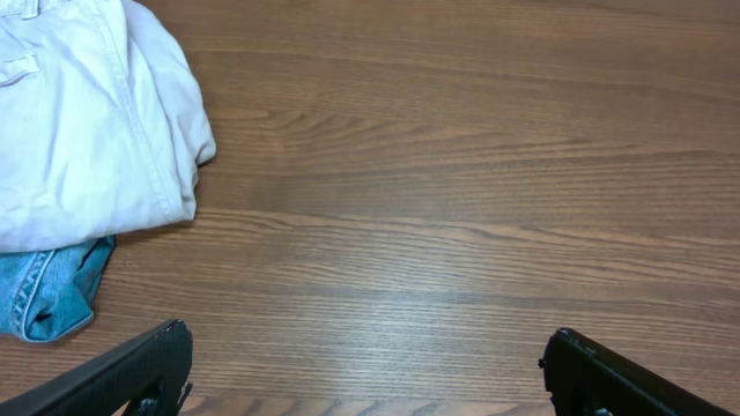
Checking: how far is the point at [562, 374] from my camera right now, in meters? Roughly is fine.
0.09 meters.
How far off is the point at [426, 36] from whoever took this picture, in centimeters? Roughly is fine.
49 centimeters.
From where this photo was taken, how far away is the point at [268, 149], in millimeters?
391 millimeters.
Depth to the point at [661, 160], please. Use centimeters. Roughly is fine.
45 centimeters.
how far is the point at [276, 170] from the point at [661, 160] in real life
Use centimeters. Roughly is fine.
45 centimeters.
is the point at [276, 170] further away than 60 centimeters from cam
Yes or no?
No.
